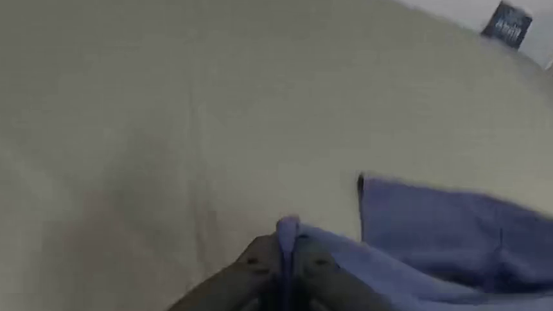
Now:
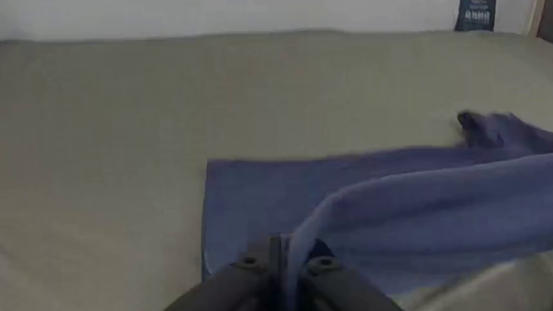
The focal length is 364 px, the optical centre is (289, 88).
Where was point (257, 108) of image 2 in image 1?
[250, 39]
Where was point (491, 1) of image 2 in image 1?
[527, 20]
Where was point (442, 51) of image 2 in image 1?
[464, 57]
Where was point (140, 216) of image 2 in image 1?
[61, 134]
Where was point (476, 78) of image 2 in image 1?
[493, 94]
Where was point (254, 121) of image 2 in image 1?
[243, 54]
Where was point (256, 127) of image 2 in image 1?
[243, 62]
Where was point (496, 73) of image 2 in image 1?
[513, 96]
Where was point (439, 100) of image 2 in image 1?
[453, 103]
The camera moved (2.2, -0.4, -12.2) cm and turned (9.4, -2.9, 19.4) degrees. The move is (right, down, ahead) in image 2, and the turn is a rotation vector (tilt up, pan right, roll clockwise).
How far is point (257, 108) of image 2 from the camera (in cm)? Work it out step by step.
Match in image 1: (250, 39)
Lens distortion: small
With the camera's turn undone = (250, 39) rotated by (-9.4, 2.9, -19.4) degrees = (264, 110)
Disparity in x = 264 - 257 = 7 px, too small to triangulate
Depth by eye ≈ 65.7 cm
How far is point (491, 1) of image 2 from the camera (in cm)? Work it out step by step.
Match in image 1: (527, 20)
Lens distortion: too large to triangulate
Depth by eye ≈ 121.5 cm
